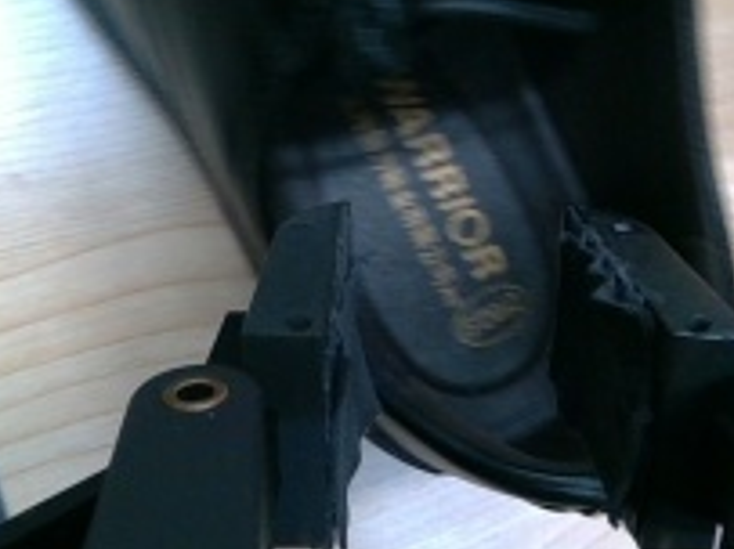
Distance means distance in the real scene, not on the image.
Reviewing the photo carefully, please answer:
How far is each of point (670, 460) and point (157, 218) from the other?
14.6 cm

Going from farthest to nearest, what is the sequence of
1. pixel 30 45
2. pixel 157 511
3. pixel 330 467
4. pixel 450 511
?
pixel 450 511
pixel 30 45
pixel 330 467
pixel 157 511

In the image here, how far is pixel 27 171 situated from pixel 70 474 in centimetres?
7.7

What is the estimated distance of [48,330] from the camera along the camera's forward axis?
7.63 inches

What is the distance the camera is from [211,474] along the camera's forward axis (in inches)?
2.51

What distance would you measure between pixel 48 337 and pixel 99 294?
0.053 ft

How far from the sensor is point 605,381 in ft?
0.313

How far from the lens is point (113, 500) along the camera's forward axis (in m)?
0.061

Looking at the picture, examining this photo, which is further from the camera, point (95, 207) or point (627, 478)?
point (95, 207)

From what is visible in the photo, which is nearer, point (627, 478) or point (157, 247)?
point (627, 478)

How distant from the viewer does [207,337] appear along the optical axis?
8.00 inches

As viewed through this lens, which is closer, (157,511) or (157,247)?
(157,511)

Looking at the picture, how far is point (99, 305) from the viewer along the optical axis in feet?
0.643

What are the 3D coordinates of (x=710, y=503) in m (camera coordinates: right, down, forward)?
(0.037, 0.025, 0.084)

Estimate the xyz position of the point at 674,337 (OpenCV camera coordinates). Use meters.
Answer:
(0.031, 0.006, 0.078)

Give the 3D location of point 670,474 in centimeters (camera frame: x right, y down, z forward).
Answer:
(3.3, 2.2, 8.4)

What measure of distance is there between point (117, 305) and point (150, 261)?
13 mm

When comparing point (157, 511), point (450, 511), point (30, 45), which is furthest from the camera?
point (450, 511)

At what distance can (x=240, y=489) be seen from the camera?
6.2 centimetres

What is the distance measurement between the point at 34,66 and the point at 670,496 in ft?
0.553

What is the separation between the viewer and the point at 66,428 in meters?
0.197

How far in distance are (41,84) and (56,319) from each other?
57 mm

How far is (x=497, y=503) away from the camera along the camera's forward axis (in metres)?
0.229
